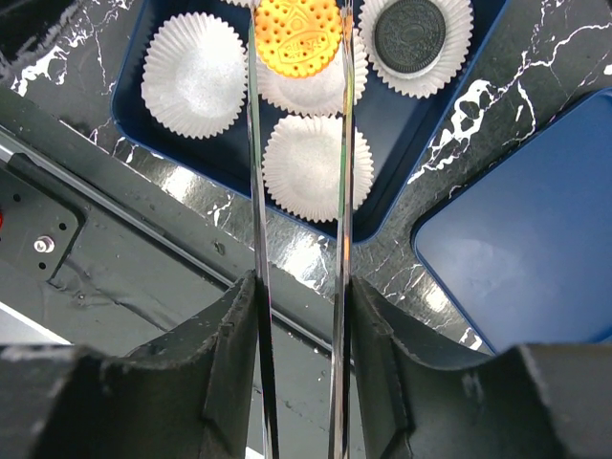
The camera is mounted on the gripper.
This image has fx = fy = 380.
How far away does the blue box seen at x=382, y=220 sit from the point where this was shot? A rough figure will do. Tell me briefly.

234 mm or so.

Looking down the gripper's axis, how far ahead of the tips is the blue lid? A rough figure will do. Tell me briefly.

93 mm more.

What about the black cookie, within 400 mm of the jaw tips? Reply YES or NO.

YES

Which way must you shift to be aligned with the blue box: left or right? Answer in a sentence.

That's right.

What's the lateral misalignment of the blue lid relative to the jaws? A rough figure will do. Tell me briefly.

Close to 167 mm to the right.

